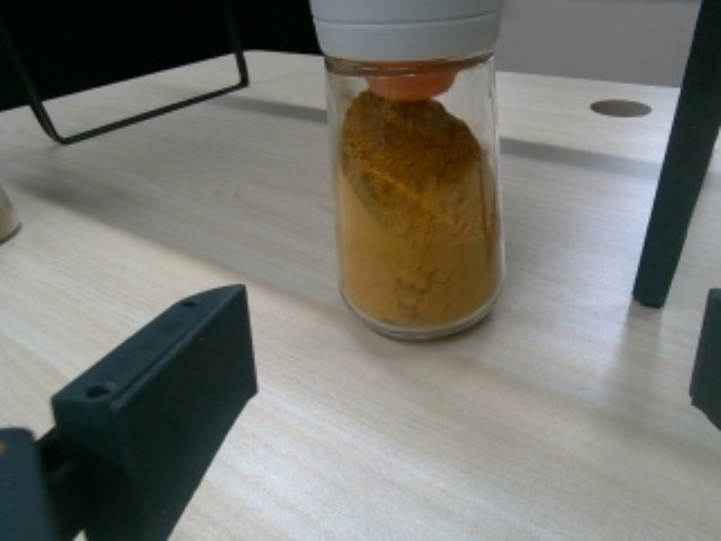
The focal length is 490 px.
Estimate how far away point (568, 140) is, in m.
0.328
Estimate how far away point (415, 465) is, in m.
0.141
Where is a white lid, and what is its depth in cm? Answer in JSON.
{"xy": [388, 30], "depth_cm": 13.0}
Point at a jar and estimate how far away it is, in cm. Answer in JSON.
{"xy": [411, 100], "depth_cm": 14.4}
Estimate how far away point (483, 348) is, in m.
0.178
